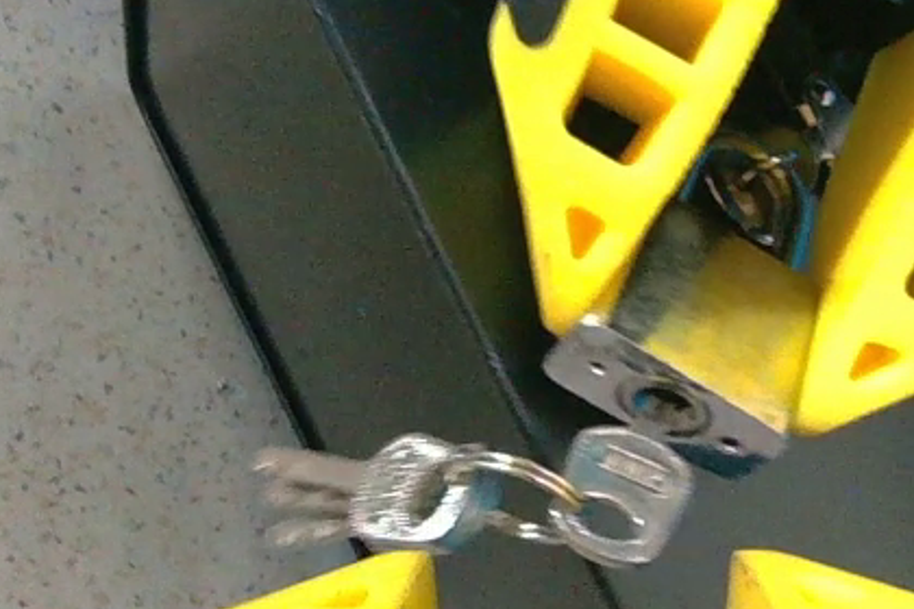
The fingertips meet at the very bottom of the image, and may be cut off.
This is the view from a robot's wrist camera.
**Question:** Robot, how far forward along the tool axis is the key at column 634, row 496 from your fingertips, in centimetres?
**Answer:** About 1.4 centimetres, forward only.

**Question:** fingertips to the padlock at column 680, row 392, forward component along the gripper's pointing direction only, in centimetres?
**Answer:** 1.8 centimetres along the approach axis.

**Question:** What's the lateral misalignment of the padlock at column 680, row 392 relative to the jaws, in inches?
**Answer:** Roughly 0.5 inches right for the padlock at column 680, row 392.

